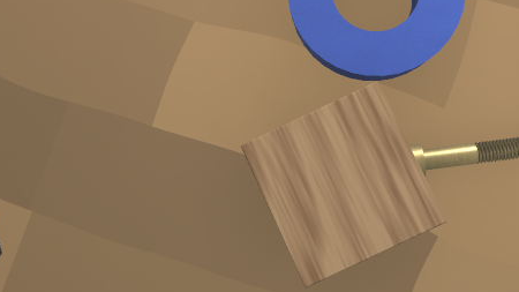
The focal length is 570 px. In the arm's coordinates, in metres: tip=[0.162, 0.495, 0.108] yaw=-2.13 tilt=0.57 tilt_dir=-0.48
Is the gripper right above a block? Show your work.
Block: pixel (343, 185)
Spot straight below the gripper: (307, 183)
Error right in the image ≈ 0.011 m
Error up in the image ≈ 0.000 m
Image right, in the arm's axes = (cos(yaw), sin(yaw)) = (cos(-2.13), sin(-2.13)) = (-0.531, -0.848)
Image up, in the arm's axes = (-sin(yaw), cos(yaw)) = (0.848, -0.531)
Move = error right × image right + error up × image up = 0.011 × (-0.531, -0.848) + 0.000 × (0.848, -0.531) = (-0.006, -0.009) m
Target = tip + move = (0.162, 0.495) + (-0.006, -0.009) = (0.156, 0.486) m
Distance to move = √((-0.006)² + (-0.009)²) = 0.011 m
Lined up (within 0.02 m)? 0.011 < 0.02, so yes
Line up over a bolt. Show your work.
Bolt: pixel (483, 151)
Spot straight below the gripper: (307, 183)
Error right in the image ≈ 0.063 m
Error up in the image ≈ 0.009 m
Image right, in the arm's axes = (cos(yaw), sin(yaw)) = (cos(-2.13), sin(-2.13)) = (-0.531, -0.848)
Image up, in the arm's axes = (-sin(yaw), cos(yaw)) = (0.848, -0.531)
Move = error right × image right + error up × image up = 0.063 × (-0.531, -0.848) + 0.009 × (0.848, -0.531) = (-0.026, -0.058) m
Target = tip + move = (0.162, 0.495) + (-0.026, -0.058) = (0.136, 0.437) m
Distance to move = √((-0.026)² + (-0.058)²) = 0.064 m
Lined up to begin with (within 0.02 m)? 0.064 ≥ 0.02, so no
